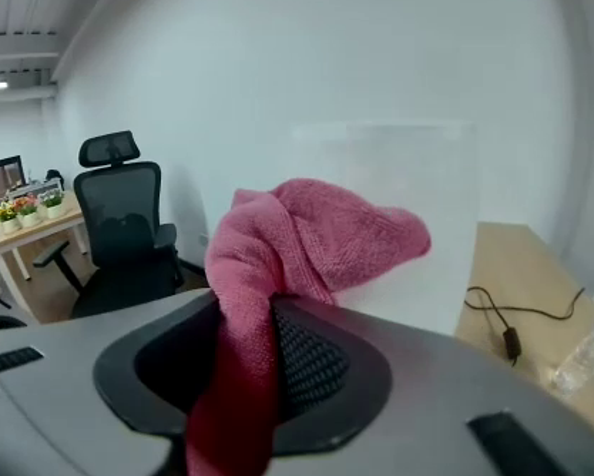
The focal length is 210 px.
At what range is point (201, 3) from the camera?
676 mm

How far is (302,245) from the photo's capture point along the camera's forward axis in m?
0.11

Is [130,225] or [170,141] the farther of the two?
[170,141]

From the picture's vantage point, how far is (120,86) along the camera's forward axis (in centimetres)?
116.1

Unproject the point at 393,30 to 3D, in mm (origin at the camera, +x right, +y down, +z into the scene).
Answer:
(420, -736, 566)

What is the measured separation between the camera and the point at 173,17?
0.76 m

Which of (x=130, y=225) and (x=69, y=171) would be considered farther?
(x=69, y=171)

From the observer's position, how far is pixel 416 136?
0.73m

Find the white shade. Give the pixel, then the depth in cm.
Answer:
(426, 203), 83.6 cm

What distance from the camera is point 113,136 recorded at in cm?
81.0

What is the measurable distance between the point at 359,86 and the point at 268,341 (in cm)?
92.1

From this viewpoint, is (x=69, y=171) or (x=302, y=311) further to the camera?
(x=69, y=171)

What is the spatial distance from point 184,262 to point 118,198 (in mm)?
855

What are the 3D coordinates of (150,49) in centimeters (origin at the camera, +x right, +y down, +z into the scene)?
(-101.5, -133.4, 91.2)

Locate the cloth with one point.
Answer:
[297,240]

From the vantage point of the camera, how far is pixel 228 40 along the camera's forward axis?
0.76m

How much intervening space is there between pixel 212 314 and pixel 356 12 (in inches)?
41.55

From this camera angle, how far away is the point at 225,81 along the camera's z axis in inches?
34.60

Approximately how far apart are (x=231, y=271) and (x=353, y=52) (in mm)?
955
